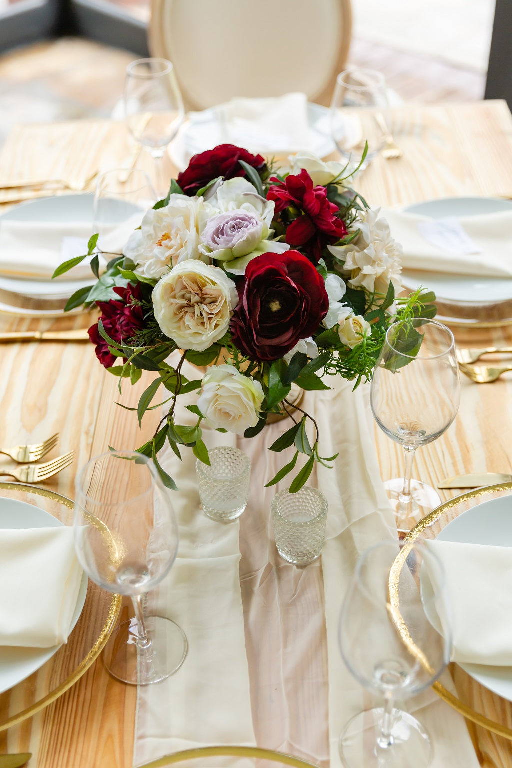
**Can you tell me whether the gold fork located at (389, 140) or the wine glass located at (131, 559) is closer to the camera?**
wine glass

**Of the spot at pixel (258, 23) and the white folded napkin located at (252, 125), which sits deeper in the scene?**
spot at pixel (258, 23)

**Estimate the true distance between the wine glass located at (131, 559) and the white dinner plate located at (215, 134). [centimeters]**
89.3

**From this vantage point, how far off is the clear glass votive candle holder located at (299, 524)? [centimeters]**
109.3

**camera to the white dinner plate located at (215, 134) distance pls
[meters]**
1.707

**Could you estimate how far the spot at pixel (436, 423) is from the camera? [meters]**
1.092

